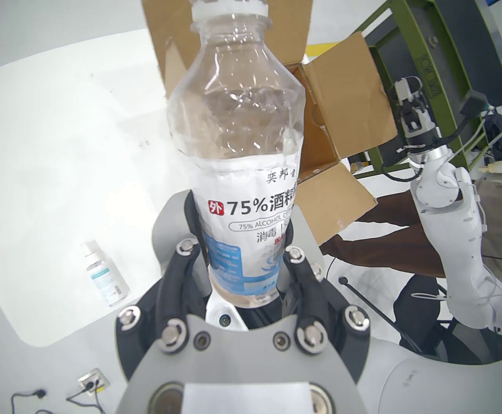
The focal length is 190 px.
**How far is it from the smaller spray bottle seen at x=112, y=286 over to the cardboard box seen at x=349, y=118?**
61.2 cm

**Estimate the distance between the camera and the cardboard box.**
39.6 cm

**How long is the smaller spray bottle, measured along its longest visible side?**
14.6 cm

